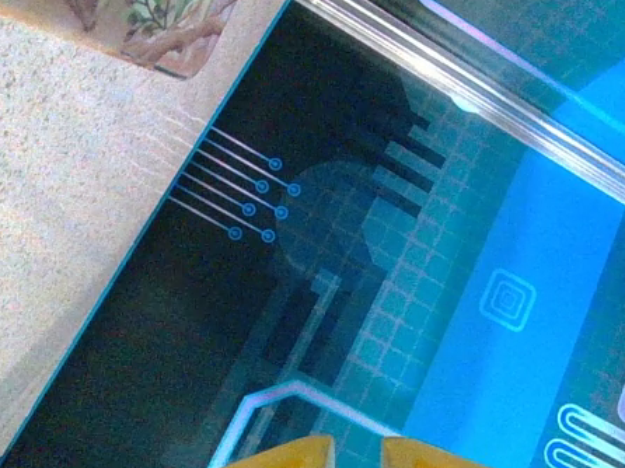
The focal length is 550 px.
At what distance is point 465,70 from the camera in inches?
31.55

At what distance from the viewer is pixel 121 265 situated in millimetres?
661

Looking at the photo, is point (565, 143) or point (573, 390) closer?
point (573, 390)

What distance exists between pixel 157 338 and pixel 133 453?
13.6 centimetres

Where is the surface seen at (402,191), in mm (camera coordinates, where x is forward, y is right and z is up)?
(779, 130, 60)

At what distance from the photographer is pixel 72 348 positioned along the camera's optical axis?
0.646 m

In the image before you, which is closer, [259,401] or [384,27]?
[259,401]

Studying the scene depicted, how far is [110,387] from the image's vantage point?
0.653m

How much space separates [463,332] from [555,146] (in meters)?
0.325

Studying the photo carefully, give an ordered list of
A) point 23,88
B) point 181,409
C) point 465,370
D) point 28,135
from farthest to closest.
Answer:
point 465,370 > point 181,409 > point 28,135 > point 23,88

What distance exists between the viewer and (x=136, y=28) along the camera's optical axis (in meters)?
0.122

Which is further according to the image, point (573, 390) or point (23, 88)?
point (573, 390)

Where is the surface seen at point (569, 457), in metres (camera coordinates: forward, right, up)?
(0.732, 0.365, -0.318)

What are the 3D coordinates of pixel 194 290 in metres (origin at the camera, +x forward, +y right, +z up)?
(0.697, -0.148, -0.072)

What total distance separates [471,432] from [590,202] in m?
0.404

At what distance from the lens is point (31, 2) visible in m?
0.084

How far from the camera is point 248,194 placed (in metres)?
0.738

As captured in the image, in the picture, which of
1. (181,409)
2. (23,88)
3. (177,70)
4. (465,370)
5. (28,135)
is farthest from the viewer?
(465,370)

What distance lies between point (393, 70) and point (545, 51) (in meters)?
0.216

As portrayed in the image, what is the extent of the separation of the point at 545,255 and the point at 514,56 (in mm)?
290

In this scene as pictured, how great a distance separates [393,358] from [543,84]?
439mm

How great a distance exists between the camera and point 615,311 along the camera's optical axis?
2.609 ft

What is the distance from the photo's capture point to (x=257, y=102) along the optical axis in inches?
30.25
